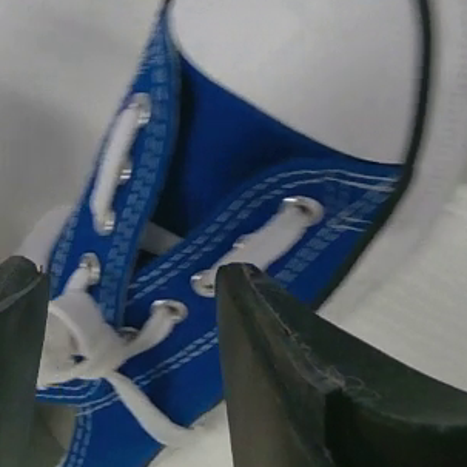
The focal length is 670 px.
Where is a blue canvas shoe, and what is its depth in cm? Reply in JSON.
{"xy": [287, 144], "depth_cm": 16.1}
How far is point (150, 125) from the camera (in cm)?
17.5
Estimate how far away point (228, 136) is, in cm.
16.7
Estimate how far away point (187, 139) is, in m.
0.174
